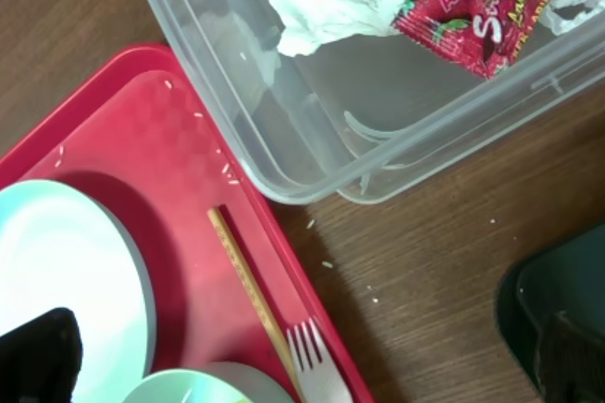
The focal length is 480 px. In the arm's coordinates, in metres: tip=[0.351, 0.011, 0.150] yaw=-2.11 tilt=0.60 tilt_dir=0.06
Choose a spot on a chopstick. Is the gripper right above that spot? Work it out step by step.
Chopstick: pixel (216, 217)
Going straight down, the gripper lands at: (421, 242)
Offset right in the picture ≈ -0.119 m
Offset up in the picture ≈ 0.009 m
Picture right, in the arm's axes = (cos(yaw), sin(yaw)) = (cos(-2.11), sin(-2.11)) = (-0.513, -0.858)
Picture up, in the arm's axes = (-sin(yaw), cos(yaw)) = (0.858, -0.513)
Move = offset right × picture right + offset up × picture up = -0.119 × (-0.513, -0.858) + 0.009 × (0.858, -0.513) = (0.069, 0.097) m
New position = tip + move = (0.351, 0.011) + (0.069, 0.097) = (0.420, 0.108) m
Distance to move = √(0.069² + 0.097²) = 0.119 m
Lined up (within 0.02 m)? 0.119 ≥ 0.02, so no
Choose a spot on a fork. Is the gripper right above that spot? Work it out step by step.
Fork: pixel (323, 386)
Going straight down, the gripper lands at: (421, 242)
Offset right in the picture ≈ -0.050 m
Offset up in the picture ≈ -0.076 m
Picture right, in the arm's axes = (cos(yaw), sin(yaw)) = (cos(-2.11), sin(-2.11)) = (-0.513, -0.858)
Picture up, in the arm's axes = (-sin(yaw), cos(yaw)) = (0.858, -0.513)
Move = offset right × picture right + offset up × picture up = -0.050 × (-0.513, -0.858) + (-0.076) × (0.858, -0.513) = (-0.040, 0.082) m
New position = tip + move = (0.351, 0.011) + (-0.040, 0.082) = (0.311, 0.093) m
Distance to move = √((-0.040)² + 0.082²) = 0.091 m
Lined up (within 0.02 m)? 0.091 ≥ 0.02, so no
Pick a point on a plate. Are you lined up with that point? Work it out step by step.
Plate: pixel (50, 257)
Going straight down, the gripper lands at: (421, 242)
Offset right in the picture ≈ -0.258 m
Offset up in the picture ≈ -0.023 m
Picture right, in the arm's axes = (cos(yaw), sin(yaw)) = (cos(-2.11), sin(-2.11)) = (-0.513, -0.858)
Picture up, in the arm's axes = (-sin(yaw), cos(yaw)) = (0.858, -0.513)
Move = offset right × picture right + offset up × picture up = -0.258 × (-0.513, -0.858) + (-0.023) × (0.858, -0.513) = (0.113, 0.233) m
New position = tip + move = (0.351, 0.011) + (0.113, 0.233) = (0.464, 0.244) m
Distance to move = √(0.113² + 0.233²) = 0.259 m
Lined up (within 0.02 m)? 0.259 ≥ 0.02, so no
